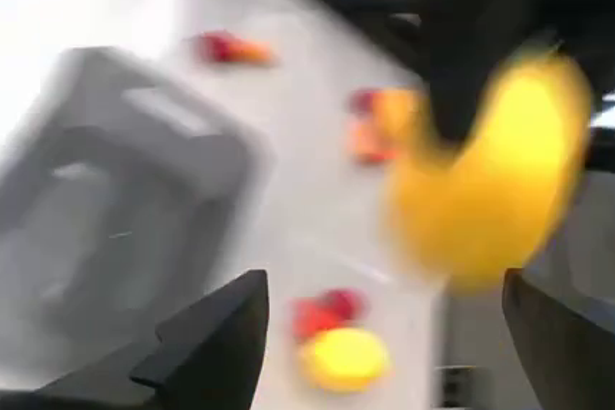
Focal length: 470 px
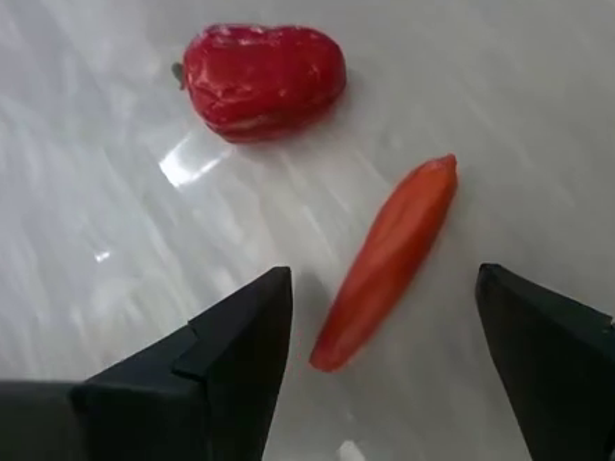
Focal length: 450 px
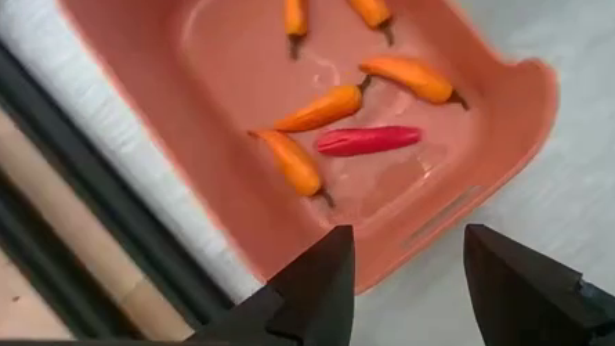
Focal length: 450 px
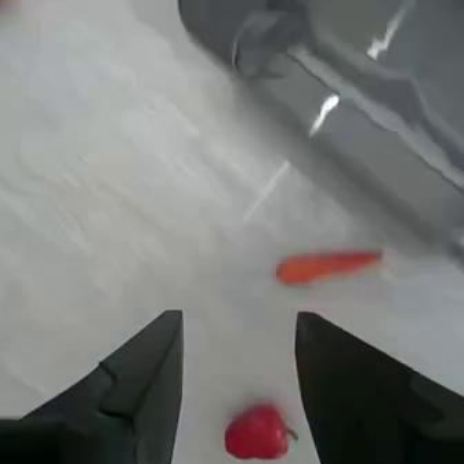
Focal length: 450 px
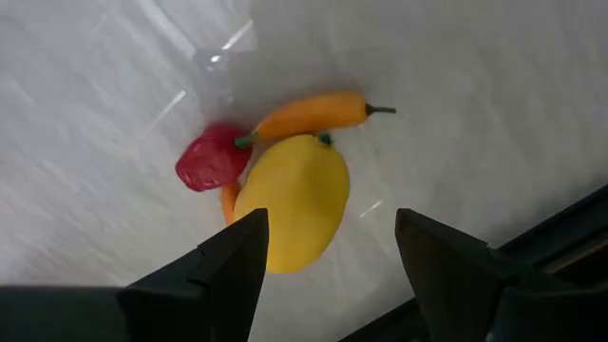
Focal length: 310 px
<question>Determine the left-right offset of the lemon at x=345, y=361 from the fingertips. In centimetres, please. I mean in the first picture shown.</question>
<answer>left: 0.9 cm</answer>
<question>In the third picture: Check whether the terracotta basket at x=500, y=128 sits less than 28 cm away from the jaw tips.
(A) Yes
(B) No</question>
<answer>A</answer>
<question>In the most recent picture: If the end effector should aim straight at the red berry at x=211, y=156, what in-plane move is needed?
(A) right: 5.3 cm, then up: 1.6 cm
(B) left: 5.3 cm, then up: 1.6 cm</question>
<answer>B</answer>
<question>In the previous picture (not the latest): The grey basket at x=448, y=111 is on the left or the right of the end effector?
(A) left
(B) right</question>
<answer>B</answer>
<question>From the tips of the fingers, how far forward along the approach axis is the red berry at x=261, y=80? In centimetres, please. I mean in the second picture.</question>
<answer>1.2 cm</answer>
